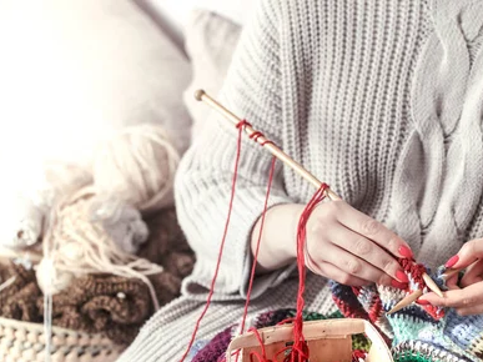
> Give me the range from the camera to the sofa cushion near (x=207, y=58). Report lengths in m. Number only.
1.57
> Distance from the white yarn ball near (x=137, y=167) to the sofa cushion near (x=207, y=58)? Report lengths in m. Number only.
0.20
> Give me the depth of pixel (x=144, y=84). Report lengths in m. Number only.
1.61
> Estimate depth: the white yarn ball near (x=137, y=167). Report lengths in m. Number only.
1.48
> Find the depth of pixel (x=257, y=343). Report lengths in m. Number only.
1.03
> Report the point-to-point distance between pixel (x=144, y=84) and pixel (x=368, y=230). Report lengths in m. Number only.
0.65
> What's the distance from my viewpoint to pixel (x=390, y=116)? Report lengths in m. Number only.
1.25
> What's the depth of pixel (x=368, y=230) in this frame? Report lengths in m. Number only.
1.09
